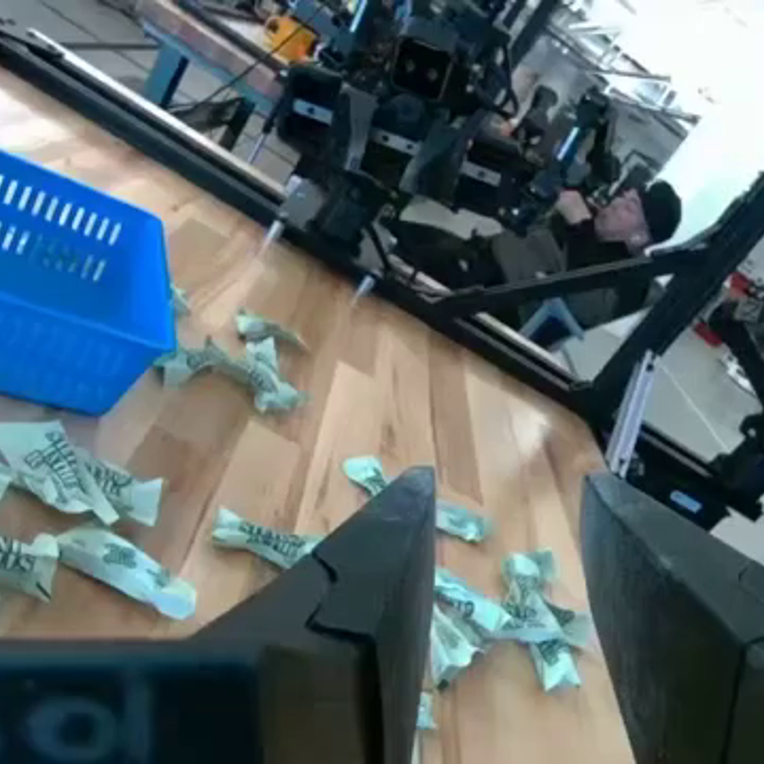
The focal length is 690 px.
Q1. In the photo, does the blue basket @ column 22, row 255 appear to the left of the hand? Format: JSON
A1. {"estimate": true}

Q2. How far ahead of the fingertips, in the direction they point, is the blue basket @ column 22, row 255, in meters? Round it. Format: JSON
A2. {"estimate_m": 0.29}

